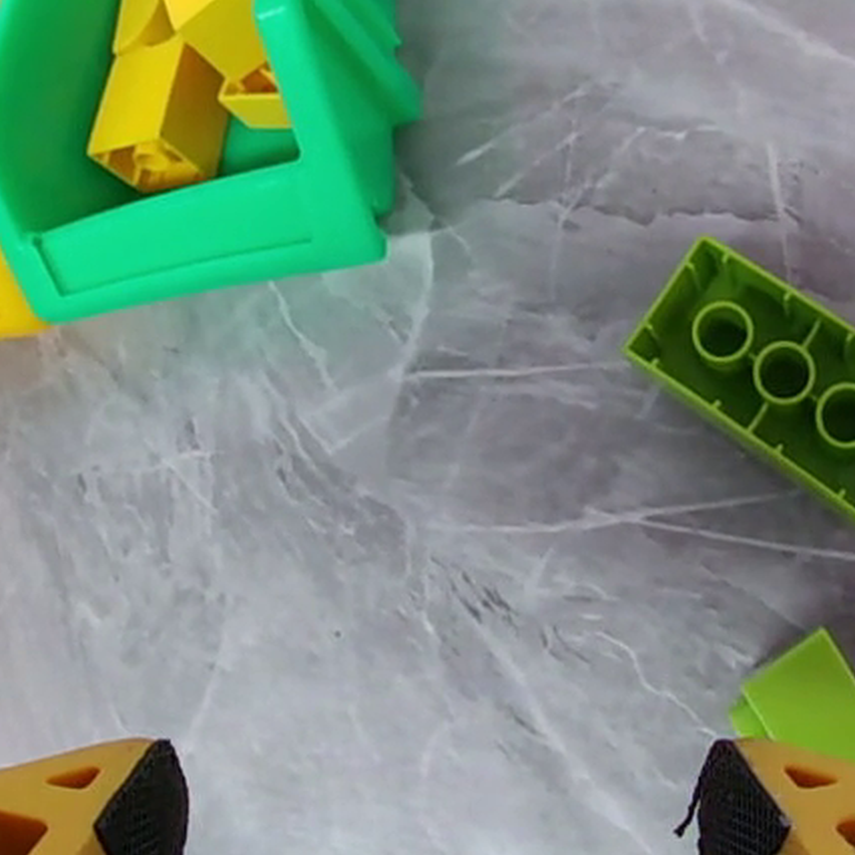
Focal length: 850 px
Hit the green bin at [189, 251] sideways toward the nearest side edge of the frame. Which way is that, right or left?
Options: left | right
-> left
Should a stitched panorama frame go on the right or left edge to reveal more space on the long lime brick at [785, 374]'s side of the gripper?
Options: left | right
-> right
